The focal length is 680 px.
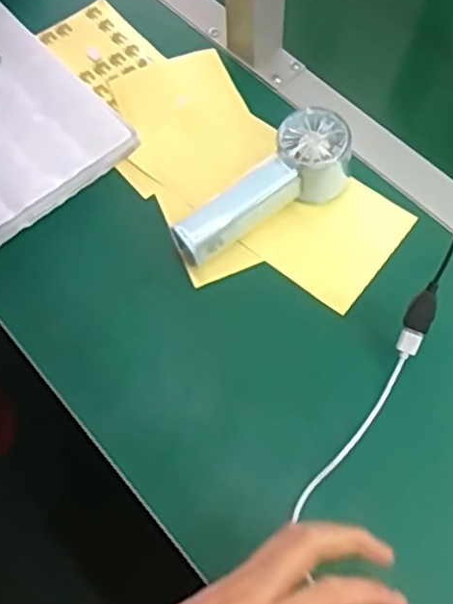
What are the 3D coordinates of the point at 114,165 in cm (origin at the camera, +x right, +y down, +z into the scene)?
(-9.2, -11.5, 55.7)

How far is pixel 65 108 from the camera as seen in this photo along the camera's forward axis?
0.56 meters

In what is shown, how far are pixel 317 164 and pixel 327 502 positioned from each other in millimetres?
230

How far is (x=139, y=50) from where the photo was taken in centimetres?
62.0

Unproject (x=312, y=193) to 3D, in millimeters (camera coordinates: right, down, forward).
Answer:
(67, -86, 520)

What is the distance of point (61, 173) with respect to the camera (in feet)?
1.77

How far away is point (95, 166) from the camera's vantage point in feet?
1.80

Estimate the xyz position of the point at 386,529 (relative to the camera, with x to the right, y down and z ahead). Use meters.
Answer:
(0.102, 0.140, 0.452)

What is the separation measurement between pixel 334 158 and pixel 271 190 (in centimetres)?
5.3

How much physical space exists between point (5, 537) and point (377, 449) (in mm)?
872

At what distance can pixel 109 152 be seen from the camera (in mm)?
549

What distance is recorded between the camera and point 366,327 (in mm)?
495

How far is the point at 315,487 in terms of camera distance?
17.86 inches

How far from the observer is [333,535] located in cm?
37.4

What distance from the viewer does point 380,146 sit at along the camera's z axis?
573mm
